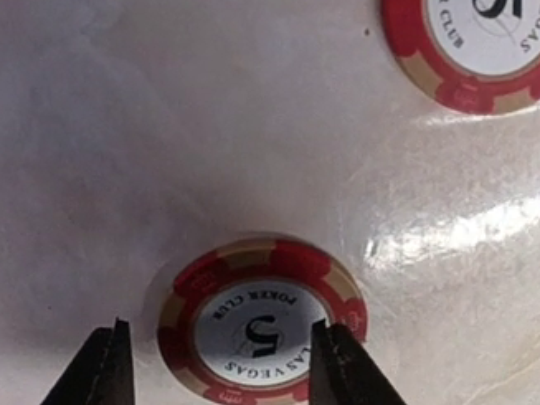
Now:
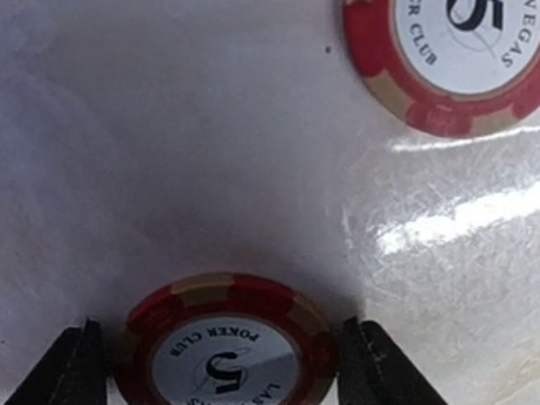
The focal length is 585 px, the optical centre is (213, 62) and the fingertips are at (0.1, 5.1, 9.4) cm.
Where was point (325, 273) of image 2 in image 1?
[357, 240]
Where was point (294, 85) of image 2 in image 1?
[336, 63]
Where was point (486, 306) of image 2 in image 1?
[504, 278]
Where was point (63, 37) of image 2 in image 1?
[128, 14]
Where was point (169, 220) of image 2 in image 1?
[217, 188]
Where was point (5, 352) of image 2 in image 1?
[51, 318]
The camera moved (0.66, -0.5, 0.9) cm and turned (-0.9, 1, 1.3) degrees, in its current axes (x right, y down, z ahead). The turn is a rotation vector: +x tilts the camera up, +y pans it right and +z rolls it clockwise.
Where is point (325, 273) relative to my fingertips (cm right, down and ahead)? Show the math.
In image 1: (357, 240)
Lens distortion: noticeable, but triangulation still works here
Corrected for the turn = (357, 240) rotated by (0.9, -1, -1.3) degrees = (349, 226)
Shift in y = 226 − 273 = -47 px
Pixels from centre = 226 − 62 = 164 px
Depth = (focal length × move down − pixels from centre × move ahead) ÷ shift = (585 × (-0.5) − 164 × 0.9) ÷ (-47) = (-292.5 − 147.6) ÷ (-47) = -440.1 ÷ (-47) = 9.4 cm
Right of the camera ≈ 1.9 cm
Down from the camera ≈ 3.6 cm
From the fingertips = (right, down, depth) − fingertips = (1.9, 3.6, 9.4) − (0.1, 5.1, 9.4) = (1.8, -1.5, 0.0) cm
Would closing now pinch that exact spot? maybe
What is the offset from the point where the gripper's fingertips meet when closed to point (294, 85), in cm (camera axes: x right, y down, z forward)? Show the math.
In image 1: (336, 63)
Lens distortion: small
Corrected for the turn = (336, 63) rotated by (0.9, -1, -1.3) degrees = (325, 51)
Shift in y = 51 − 85 = -34 px
Pixels from centre = 51 − 62 = -11 px
Depth = (focal length × move down − pixels from centre × move ahead) ÷ shift = (585 × (-0.5) − (-11) × 0.9) ÷ (-34) = (-292.5 − (-9.9)) ÷ (-34) = -282.6 ÷ (-34) = 8.3 cm
Right of the camera = (x − centre x) × depth ÷ focal length = (294 − 213) × 8.3 ÷ 585 = 1.1 cm
Down from the camera = (y − centre y) × depth ÷ focal length = (85 − 62) × 8.3 ÷ 585 = 0.3 cm
From the fingertips = (right, down, depth) − fingertips = (1.1, 0.3, 8.3) − (0.1, 5.1, 9.4) = (1.0, -4.8, -1.1) cm
Would closing now pinch that exact spot? no
